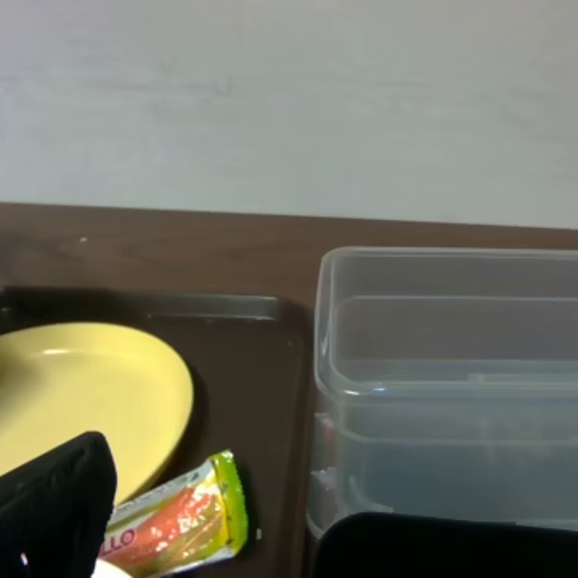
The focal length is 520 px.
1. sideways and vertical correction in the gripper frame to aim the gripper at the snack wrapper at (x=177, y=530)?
3.5 in to the left and 5.5 in down
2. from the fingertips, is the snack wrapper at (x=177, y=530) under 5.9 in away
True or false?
False
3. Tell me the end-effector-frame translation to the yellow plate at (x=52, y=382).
8.2 in to the left, 5.2 in down and 8.6 in forward
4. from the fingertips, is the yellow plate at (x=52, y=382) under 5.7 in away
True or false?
False
